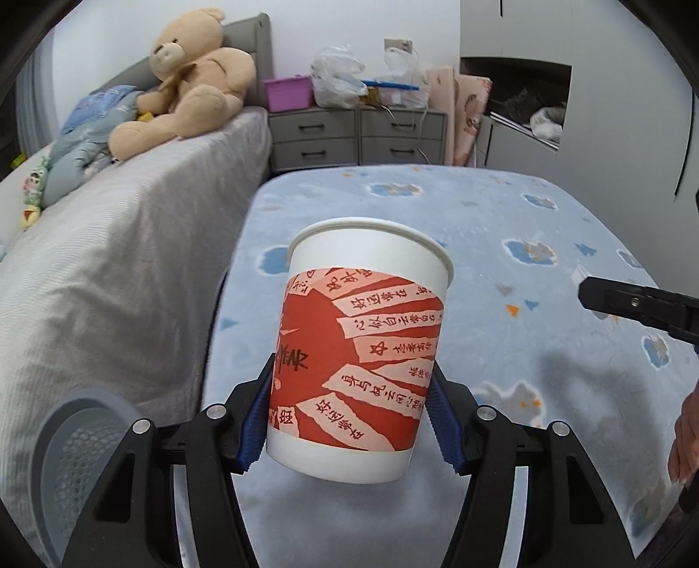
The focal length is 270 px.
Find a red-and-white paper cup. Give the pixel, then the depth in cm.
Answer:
[363, 341], 7.5 cm

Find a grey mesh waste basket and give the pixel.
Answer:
(74, 437)

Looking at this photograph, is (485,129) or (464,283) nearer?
(464,283)

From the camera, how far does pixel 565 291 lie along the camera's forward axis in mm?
243

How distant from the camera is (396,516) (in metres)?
0.121

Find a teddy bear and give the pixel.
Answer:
(188,74)

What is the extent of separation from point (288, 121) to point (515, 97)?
116.3 cm

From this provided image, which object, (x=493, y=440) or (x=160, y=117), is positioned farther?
(x=160, y=117)

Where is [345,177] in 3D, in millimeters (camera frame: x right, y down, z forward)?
(-10, -210, 434)

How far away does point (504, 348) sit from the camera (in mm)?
201

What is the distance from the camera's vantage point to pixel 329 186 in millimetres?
407

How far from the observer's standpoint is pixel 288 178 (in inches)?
17.34

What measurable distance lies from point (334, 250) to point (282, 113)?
55.36 inches

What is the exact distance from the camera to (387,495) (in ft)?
0.431

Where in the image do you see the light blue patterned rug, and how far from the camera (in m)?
(524,219), 0.351 m

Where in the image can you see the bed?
[109,262]

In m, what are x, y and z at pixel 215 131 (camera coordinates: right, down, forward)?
(-0.468, -0.575, 0.710)

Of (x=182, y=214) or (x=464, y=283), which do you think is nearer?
(x=464, y=283)

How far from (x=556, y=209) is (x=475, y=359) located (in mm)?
416

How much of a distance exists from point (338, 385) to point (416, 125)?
1474 millimetres

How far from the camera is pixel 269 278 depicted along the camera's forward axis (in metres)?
0.263

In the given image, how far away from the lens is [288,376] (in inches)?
3.07
